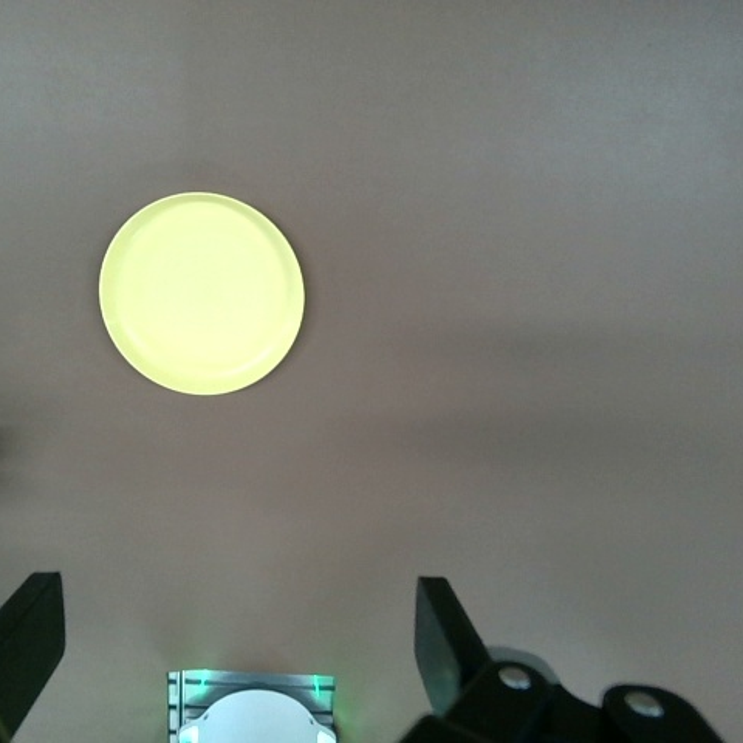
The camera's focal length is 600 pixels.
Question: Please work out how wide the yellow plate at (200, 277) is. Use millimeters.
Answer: 184 millimeters

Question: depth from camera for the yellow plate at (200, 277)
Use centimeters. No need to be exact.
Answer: 55 centimeters

